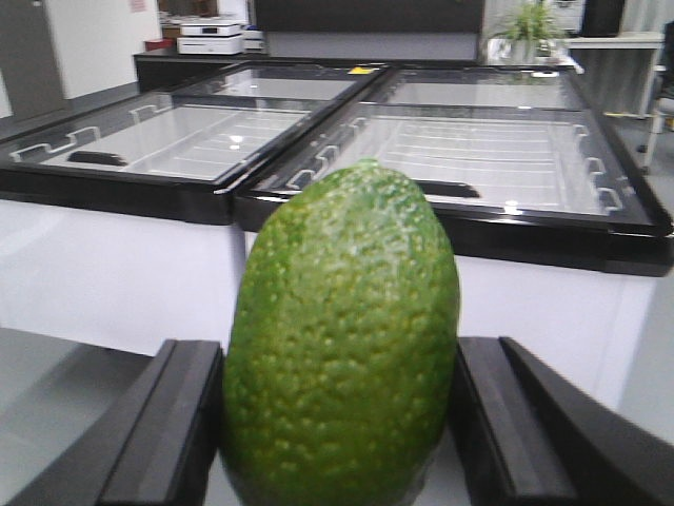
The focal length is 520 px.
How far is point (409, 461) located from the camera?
4.25 inches

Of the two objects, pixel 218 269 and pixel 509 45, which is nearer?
pixel 218 269

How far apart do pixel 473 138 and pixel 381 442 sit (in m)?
1.455

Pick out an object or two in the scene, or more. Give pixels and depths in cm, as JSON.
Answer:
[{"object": "bumpy green avocado", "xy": [342, 337], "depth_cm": 10.4}]

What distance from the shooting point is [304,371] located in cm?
10.4

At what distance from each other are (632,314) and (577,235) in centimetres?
18.8

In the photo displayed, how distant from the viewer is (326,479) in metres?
0.103

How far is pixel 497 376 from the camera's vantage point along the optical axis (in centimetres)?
11.0

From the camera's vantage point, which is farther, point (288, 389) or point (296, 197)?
point (296, 197)

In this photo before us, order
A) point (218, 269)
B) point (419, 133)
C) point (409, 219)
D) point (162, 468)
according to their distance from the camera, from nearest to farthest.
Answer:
point (162, 468) → point (409, 219) → point (218, 269) → point (419, 133)

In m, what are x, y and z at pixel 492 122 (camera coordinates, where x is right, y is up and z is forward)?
(0.481, 0.347, 1.608)

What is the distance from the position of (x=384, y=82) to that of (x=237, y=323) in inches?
88.72

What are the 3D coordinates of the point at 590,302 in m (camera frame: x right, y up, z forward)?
(0.466, -0.122, 0.960)

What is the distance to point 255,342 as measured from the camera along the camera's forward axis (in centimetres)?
11.1

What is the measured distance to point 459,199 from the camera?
1037 mm

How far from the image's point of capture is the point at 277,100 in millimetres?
1918

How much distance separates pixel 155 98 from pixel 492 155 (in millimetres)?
1311

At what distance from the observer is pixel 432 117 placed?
1669mm
